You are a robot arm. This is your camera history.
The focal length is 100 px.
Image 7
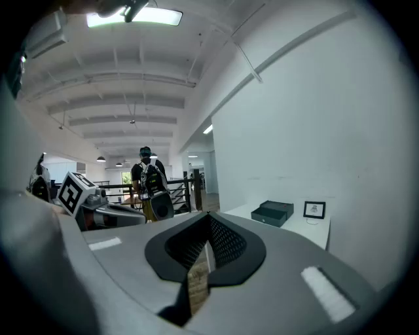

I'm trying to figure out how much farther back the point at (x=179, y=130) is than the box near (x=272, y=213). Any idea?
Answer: 3.08 m
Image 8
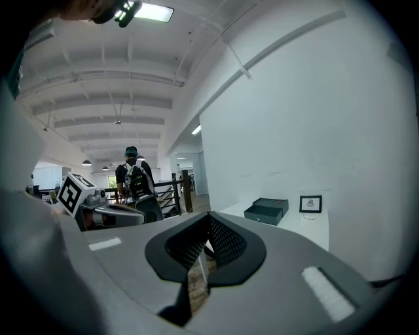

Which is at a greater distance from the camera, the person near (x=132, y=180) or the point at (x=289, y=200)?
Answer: The person near (x=132, y=180)
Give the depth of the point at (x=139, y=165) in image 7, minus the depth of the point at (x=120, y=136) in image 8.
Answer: -2.50 m
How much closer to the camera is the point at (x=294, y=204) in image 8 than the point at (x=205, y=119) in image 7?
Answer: 1.17 m
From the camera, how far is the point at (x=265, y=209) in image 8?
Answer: 0.62 m
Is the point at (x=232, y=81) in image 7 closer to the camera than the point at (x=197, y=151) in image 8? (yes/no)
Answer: Yes
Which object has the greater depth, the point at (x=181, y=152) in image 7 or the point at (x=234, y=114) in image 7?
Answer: The point at (x=181, y=152) in image 7
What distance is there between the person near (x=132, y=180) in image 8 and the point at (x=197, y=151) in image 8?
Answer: 3.48 m
